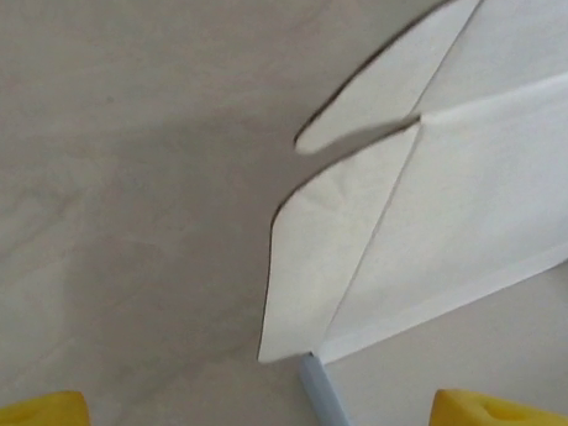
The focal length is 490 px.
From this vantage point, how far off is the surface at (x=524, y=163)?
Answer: ~122 mm.
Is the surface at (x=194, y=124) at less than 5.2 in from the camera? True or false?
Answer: False.
